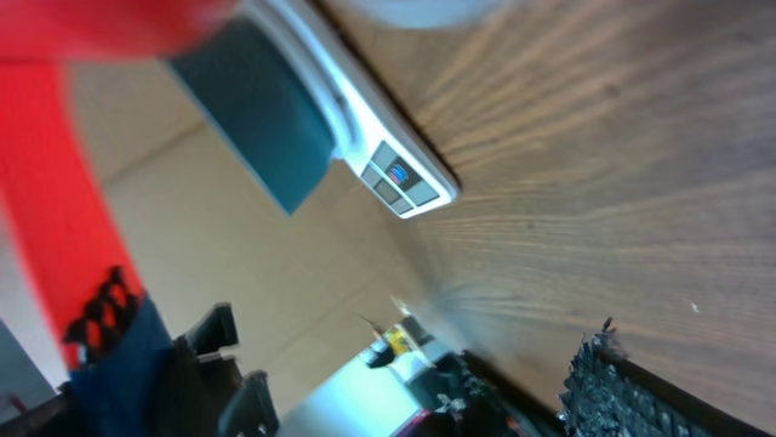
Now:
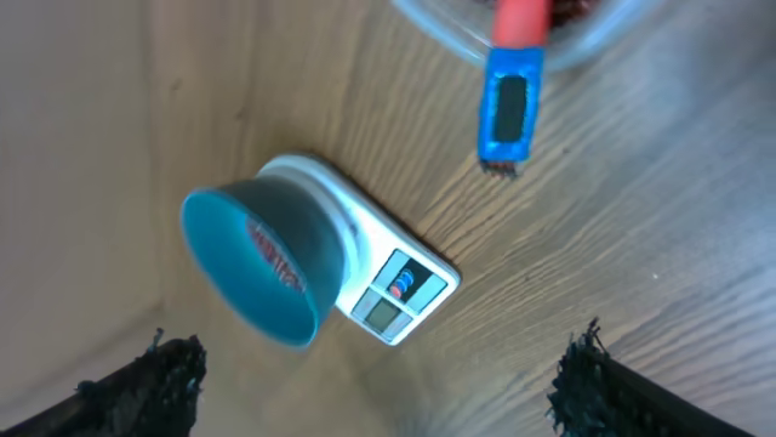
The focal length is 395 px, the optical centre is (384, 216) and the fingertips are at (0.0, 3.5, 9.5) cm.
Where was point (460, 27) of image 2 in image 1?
out of view
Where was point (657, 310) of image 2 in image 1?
[685, 338]
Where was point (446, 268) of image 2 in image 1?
[441, 177]
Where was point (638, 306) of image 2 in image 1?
[660, 321]
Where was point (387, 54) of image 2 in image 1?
out of view
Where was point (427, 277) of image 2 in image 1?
[418, 180]
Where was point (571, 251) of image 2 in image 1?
[588, 225]
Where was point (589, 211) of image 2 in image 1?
[624, 193]
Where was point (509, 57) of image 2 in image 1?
out of view
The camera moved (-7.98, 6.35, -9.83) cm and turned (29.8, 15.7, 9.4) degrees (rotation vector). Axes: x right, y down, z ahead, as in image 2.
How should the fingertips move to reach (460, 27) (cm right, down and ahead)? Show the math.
Match in image 1: out of view, so can't triangulate
Depth ≈ 17.4 cm
Right of the camera = (x - centre x) × depth / focal length = (460 - 384) × 17.4 / 395 = 3.3 cm
Down from the camera = (y - centre y) × depth / focal length = (27 - 216) × 17.4 / 395 = -8.3 cm
From the fingertips = (right, down, depth) - fingertips = (3.3, -8.3, 17.4) - (0.0, 3.5, 9.5) = (3.3, -11.8, 7.9) cm
Between the fingers? no
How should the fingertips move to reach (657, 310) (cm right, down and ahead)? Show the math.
Match in image 1: (685, 338)
Lens distortion: small
Corrected for the turn = (685, 338) rotated by (-29.8, -15.7, -9.4) degrees = (633, 522)
Disparity in y = 522 - 310 = 212 px
Pixels from centre = 522 - 216 = 306 px
Depth = (focal length × move down - pixels from centre × move ahead) / disparity = (395 × 6.35 - 306 × (-9.83)) / 212 = (2508.25 - (-3007.98)) / 212 = 5516.23 / 212 = 26.0 cm
Right of the camera ≈ 18.2 cm
Down from the camera ≈ 6.2 cm
From the fingertips = (right, down, depth) - fingertips = (18.2, 6.2, 26.0) - (0.0, 3.5, 9.5) = (18.2, 2.7, 16.5) cm
Between the fingers? no
